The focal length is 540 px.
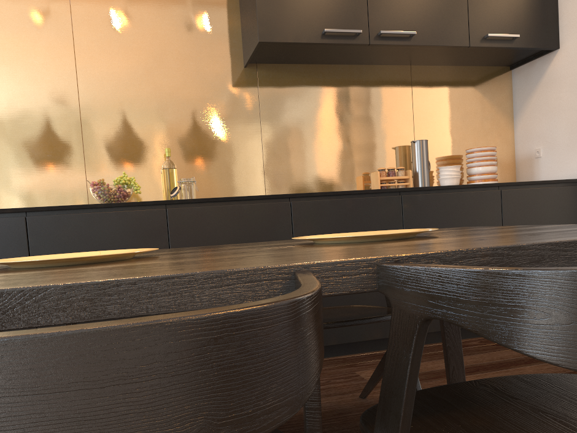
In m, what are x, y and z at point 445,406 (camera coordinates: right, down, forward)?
(0.26, 0.32, 0.88)

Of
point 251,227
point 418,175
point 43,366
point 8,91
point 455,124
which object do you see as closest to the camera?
point 43,366

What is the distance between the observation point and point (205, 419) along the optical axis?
1.27 feet

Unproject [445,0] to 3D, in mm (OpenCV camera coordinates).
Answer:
(938, -1281, 3336)

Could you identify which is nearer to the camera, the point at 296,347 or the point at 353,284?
the point at 296,347

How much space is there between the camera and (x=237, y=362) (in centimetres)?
40

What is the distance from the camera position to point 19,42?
3184 millimetres

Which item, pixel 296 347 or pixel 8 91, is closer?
pixel 296 347

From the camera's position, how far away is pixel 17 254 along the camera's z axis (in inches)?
98.1

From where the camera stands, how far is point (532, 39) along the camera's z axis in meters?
3.48

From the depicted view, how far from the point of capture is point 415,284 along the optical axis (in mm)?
647

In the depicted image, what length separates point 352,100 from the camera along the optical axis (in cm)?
368

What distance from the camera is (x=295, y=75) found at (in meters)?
3.59

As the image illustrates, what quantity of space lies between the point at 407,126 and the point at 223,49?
1.32 m

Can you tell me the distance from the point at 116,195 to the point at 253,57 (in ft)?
4.11

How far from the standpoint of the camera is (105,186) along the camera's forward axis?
2.73 m

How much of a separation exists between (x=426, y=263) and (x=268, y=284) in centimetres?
22

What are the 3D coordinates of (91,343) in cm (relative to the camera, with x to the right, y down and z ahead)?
(-13, 8, 35)

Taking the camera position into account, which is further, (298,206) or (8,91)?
(8,91)

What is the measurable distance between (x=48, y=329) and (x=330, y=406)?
1.89 m

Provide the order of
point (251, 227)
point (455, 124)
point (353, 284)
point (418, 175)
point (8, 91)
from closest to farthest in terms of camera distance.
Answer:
point (353, 284), point (251, 227), point (8, 91), point (418, 175), point (455, 124)

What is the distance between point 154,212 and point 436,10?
2.06m

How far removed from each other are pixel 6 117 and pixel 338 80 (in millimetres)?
2021
